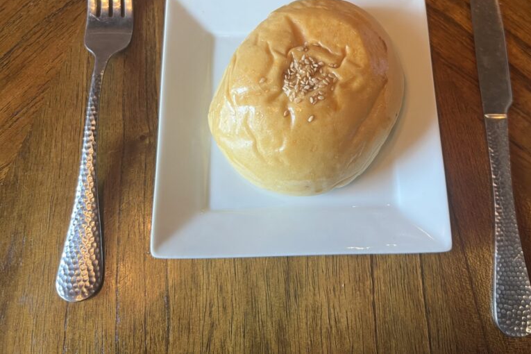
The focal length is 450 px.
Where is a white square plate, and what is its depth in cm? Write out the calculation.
Pixel: (262, 214)
Opposite edges: (162, 110), (445, 189)
Size in the image = sqrt((445 - 162)^2 + (189 - 110)^2) = 294 px
Physical size: about 16.5 cm
Distance from the camera = focal length * physical size / size in the image = 450 * 16.5 / 294 = 25.3 cm
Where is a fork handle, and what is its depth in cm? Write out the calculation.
Pixel: (85, 213)
Opposite edges: (77, 300), (98, 59)
Size in the image = sqrt((98 - 77)^2 + (300 - 59)^2) = 242 px
Physical size: about 13.2 cm
Distance from the camera = focal length * physical size / size in the image = 450 * 13.2 / 242 = 24.5 cm
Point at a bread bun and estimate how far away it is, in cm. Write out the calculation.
Pixel: (311, 105)
Opposite edges: (247, 178), (371, 16)
Size in the image = sqrt((371 - 247)^2 + (178 - 16)^2) = 204 px
Physical size: about 10.4 cm
Distance from the camera = focal length * physical size / size in the image = 450 * 10.4 / 204 = 22.9 cm
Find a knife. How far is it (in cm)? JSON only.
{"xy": [498, 141], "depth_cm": 27.1}
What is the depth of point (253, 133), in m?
0.22
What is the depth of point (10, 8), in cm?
28.9
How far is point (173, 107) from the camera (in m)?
0.25
